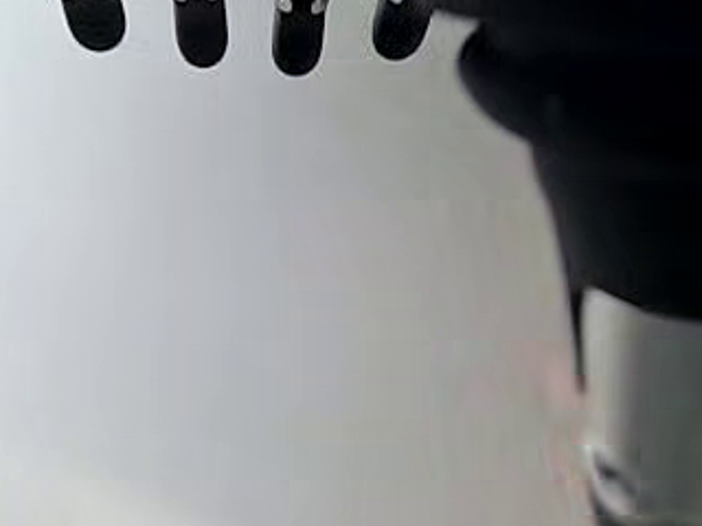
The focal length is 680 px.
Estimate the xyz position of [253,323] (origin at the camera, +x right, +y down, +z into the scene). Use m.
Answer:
(-0.095, 0.057, 0.665)

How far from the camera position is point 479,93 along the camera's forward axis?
0.08 meters

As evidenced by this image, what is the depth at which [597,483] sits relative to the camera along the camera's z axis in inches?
6.88

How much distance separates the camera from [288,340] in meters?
0.66

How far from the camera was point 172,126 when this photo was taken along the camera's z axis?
724mm

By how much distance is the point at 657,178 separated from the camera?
0.08 meters

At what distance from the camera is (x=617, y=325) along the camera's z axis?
5.05 inches

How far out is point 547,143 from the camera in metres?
0.08

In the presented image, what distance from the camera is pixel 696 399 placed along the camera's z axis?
0.14m

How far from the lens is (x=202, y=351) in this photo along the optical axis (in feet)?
2.15

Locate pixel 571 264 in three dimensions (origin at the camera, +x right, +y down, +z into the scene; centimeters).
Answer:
(3.2, 0.0, 10.2)

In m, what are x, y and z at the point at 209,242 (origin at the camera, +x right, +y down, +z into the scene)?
(-0.144, -0.022, 0.689)
